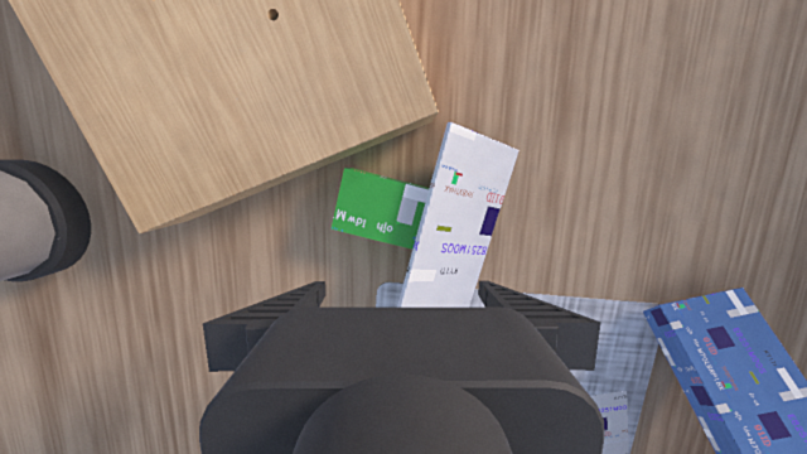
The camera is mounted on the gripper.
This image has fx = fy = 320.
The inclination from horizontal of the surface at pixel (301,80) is 0°.
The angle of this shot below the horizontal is 79°.
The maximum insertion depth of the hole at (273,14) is 0.008 meters.
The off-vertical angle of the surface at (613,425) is 90°.
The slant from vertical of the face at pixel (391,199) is 90°.
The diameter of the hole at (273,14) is 0.006 meters.
